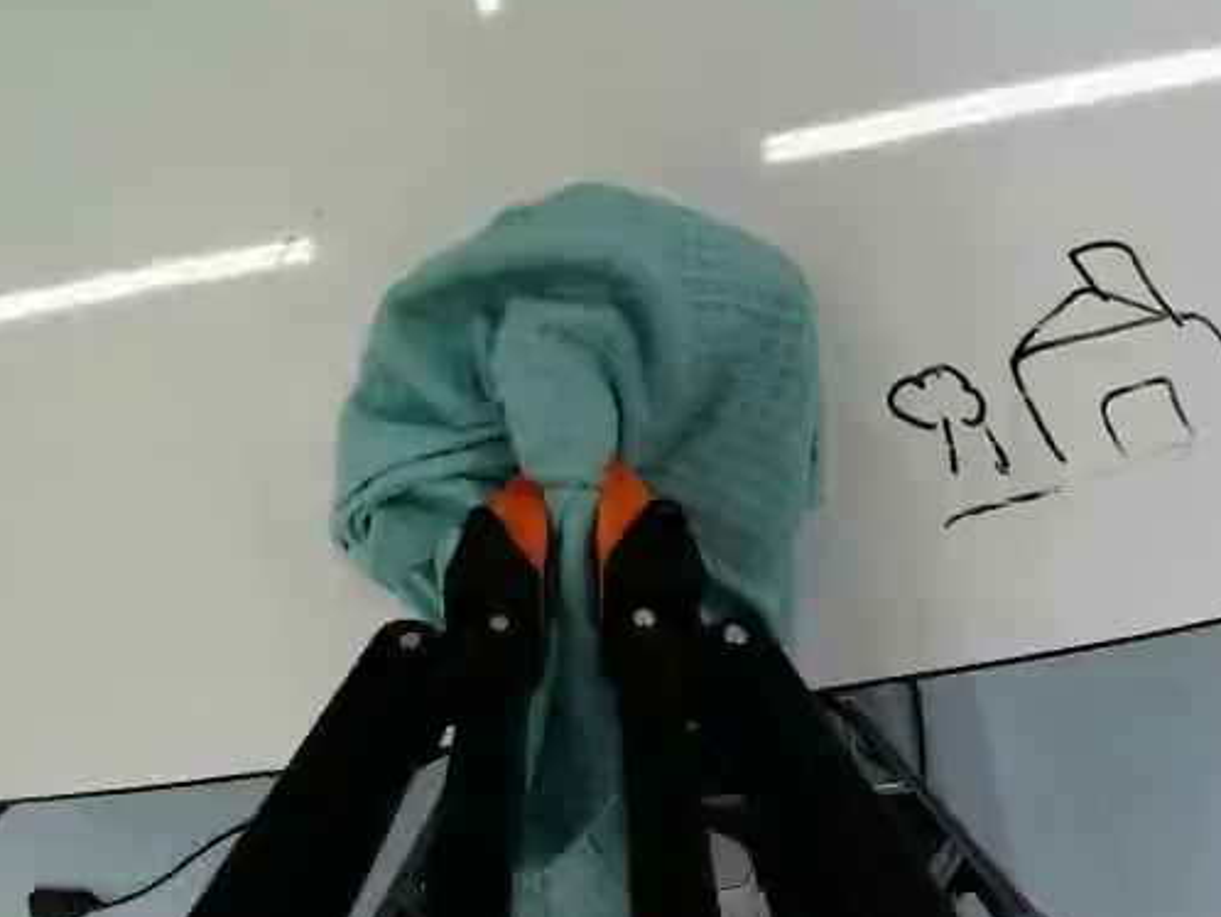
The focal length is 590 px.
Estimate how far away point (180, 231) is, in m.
0.253
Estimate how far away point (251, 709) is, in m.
0.226
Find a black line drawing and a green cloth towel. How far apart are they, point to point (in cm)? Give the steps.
Black line drawing: at (1114, 349), depth ≈ 20.4 cm
Green cloth towel: at (606, 324), depth ≈ 15.4 cm
Gap in the image plane ≈ 18.4 cm
Depth gap = 20.4 - 15.4 = 5.0 cm
Total distance = √(gap in the image plane² + depth gap²) = √(18.4² + 5.0²) = 19.1 cm
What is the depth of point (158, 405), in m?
0.245
